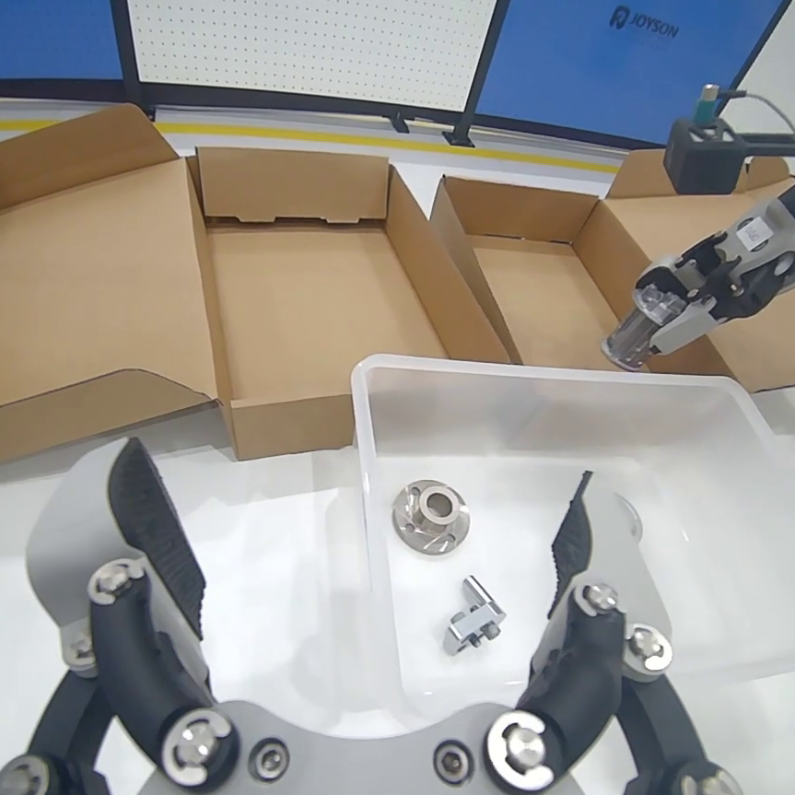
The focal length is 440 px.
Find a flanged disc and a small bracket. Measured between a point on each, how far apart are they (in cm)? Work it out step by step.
Flanged disc: at (431, 516), depth: about 30.8 cm
Small bracket: at (475, 616), depth: about 27.9 cm
Difference across the image: about 6.4 cm
Depth difference = 30.8 - 27.9 = 2.9 cm
Straight-line distance = sqrt(difference across the image^2 + depth difference^2) = sqrt(6.4^2 + 2.9^2) = 7.0 cm
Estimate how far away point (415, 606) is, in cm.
29.6
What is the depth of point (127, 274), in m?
0.34
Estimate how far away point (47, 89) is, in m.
1.66
